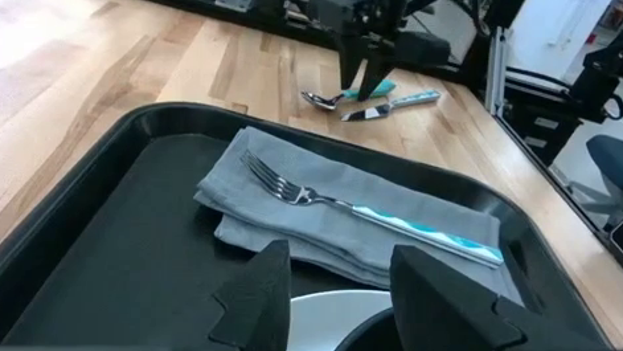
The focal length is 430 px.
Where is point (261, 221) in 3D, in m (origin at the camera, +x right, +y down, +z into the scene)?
(-0.035, 0.032, 0.292)

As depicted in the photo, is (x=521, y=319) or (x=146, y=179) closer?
(x=521, y=319)

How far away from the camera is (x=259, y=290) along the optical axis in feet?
0.249

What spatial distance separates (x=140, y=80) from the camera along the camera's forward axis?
0.433 m

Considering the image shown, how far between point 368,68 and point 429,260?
455mm

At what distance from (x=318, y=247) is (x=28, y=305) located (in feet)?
0.567

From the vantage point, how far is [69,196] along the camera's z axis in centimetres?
24.8

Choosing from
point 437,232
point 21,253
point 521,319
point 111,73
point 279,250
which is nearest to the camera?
point 521,319

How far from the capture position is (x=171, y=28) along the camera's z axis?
0.577 m

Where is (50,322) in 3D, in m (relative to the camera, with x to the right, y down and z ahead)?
(-0.130, 0.073, 0.208)

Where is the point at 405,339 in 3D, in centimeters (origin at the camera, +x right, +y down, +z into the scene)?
(2.0, 3.6, 9.2)

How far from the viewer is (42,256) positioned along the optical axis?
22.3cm

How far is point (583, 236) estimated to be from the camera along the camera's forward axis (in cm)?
43.1

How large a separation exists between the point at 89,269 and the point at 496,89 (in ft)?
2.127

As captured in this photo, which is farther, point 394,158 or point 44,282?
point 394,158

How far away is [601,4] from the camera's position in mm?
2996

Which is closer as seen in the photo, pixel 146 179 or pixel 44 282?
pixel 44 282

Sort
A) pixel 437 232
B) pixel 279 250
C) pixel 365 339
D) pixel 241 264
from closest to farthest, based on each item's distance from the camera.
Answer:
pixel 279 250, pixel 365 339, pixel 241 264, pixel 437 232

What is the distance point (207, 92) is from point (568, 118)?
26.00 inches

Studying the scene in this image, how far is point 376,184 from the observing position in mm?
373

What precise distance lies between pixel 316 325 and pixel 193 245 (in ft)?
0.321

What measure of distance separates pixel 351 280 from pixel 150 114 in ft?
0.696

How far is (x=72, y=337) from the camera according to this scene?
8.09 inches
